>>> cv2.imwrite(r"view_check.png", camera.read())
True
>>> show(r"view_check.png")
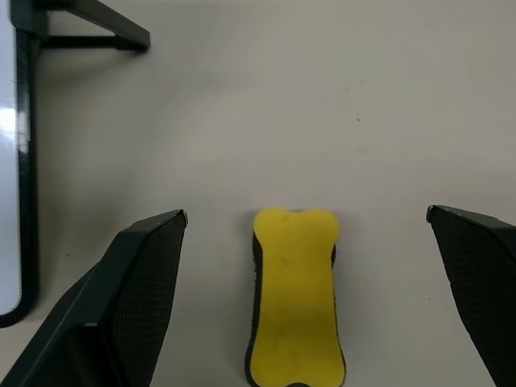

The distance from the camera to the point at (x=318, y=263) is 0.144 metres.
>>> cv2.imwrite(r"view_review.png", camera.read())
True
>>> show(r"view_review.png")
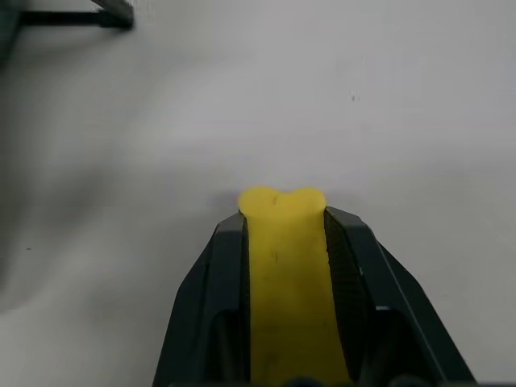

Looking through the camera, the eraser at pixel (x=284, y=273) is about 0.090 metres away.
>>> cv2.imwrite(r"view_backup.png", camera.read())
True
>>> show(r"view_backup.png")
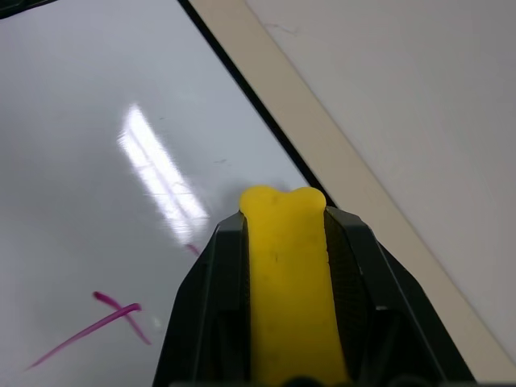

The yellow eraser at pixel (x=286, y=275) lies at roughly 0.086 metres from the camera.
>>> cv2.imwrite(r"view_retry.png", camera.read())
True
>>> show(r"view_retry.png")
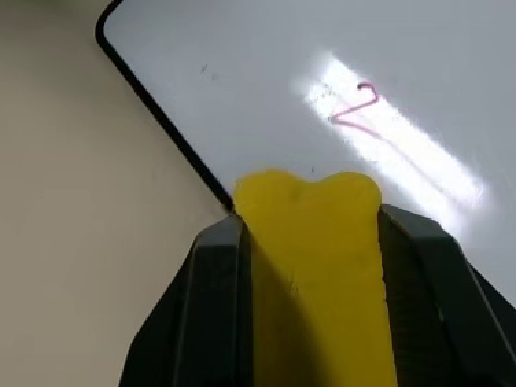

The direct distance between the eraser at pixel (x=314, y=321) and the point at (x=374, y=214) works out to 0.023 metres.
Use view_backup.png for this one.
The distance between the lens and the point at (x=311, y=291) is 0.083 metres.
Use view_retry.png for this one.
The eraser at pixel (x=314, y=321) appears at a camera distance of 0.092 metres.
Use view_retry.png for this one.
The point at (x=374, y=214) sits 0.100 metres from the camera.
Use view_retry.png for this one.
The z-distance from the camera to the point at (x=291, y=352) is 0.092 metres.
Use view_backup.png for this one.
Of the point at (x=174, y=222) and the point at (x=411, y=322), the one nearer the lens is the point at (x=411, y=322).
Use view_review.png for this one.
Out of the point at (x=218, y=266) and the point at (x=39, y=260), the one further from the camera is the point at (x=39, y=260).
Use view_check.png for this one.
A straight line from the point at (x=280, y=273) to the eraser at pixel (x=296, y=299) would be 0.011 metres long.
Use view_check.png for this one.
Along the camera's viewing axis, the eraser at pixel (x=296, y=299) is 0.139 metres out.
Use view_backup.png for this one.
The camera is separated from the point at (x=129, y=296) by 0.109 metres.
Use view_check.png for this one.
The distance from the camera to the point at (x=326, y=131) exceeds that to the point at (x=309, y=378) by 0.053 metres.
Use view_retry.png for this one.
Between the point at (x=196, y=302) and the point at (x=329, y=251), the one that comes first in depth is the point at (x=196, y=302).
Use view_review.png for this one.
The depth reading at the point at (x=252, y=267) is 0.091 metres.
